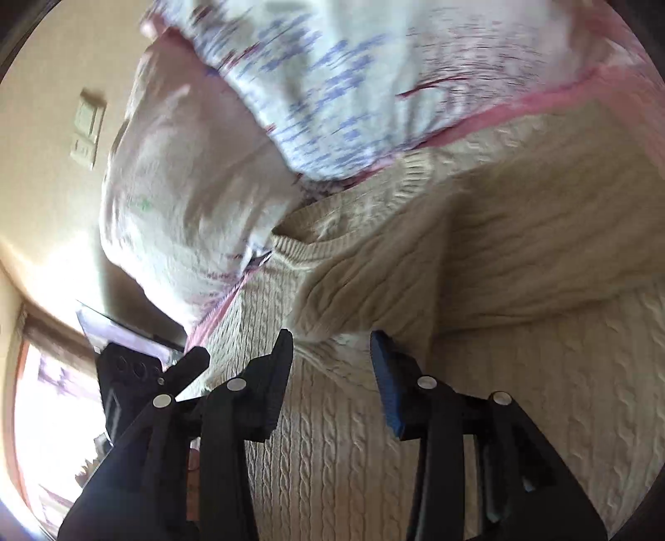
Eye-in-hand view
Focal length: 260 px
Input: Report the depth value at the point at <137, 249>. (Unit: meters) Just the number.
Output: 0.36
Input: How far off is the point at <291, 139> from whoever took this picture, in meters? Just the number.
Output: 0.25
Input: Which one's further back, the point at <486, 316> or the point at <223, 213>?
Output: point at <223, 213>
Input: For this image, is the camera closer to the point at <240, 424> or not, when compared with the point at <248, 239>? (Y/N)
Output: Y
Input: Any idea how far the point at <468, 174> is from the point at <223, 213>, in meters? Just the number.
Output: 0.28
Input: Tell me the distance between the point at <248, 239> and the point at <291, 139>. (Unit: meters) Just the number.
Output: 0.15
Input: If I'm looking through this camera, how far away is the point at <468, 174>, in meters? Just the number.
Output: 0.18
